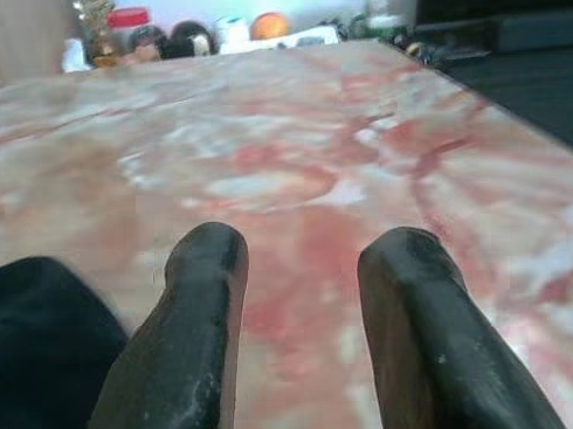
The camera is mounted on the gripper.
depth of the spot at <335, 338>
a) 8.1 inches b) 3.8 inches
a) 8.1 inches
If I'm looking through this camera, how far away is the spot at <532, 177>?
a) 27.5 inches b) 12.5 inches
b) 12.5 inches
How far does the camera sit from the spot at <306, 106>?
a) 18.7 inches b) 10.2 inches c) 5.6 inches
a) 18.7 inches
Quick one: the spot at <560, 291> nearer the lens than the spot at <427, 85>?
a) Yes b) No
a) Yes
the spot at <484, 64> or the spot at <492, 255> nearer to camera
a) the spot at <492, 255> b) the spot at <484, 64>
a) the spot at <492, 255>
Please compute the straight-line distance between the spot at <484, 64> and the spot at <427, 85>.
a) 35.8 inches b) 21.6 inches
b) 21.6 inches
